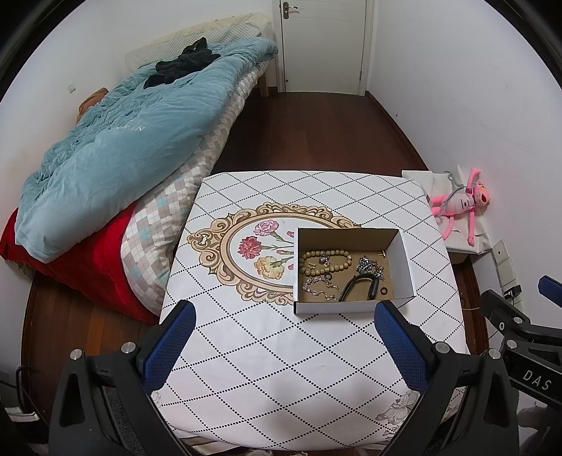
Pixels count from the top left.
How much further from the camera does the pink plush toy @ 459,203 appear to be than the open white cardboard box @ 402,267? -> Approx. 14.6 inches.
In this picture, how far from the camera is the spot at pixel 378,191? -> Approx. 18.8 inches.
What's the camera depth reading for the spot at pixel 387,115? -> Approx. 61.0 inches.
